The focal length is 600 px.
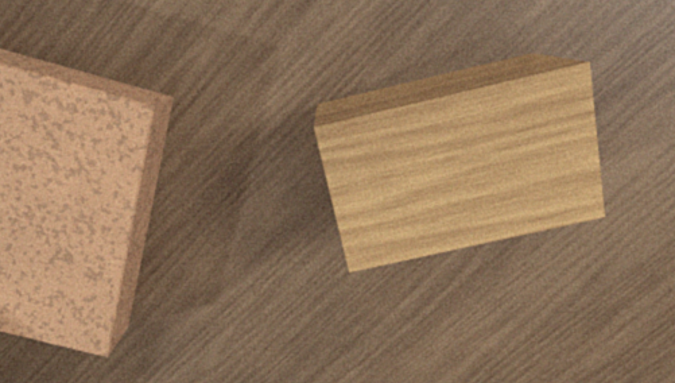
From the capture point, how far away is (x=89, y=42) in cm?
25.3

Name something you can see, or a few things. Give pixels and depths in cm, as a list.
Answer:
- block [461, 158]: 20.7 cm

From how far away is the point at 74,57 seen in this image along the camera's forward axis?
0.255 m

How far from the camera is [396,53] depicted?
25.6cm

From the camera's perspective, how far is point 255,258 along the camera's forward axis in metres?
0.280

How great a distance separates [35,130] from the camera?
0.762 ft

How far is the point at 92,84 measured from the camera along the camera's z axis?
0.237 meters
